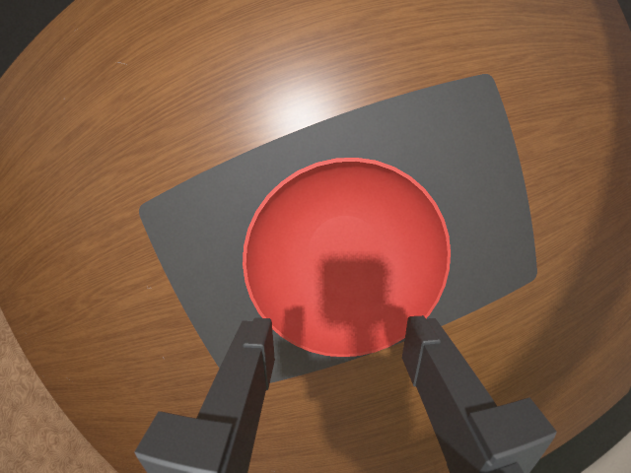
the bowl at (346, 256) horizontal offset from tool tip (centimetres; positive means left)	-2
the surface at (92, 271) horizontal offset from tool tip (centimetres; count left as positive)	30
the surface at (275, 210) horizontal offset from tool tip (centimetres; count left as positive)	5
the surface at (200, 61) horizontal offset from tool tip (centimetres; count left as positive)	13
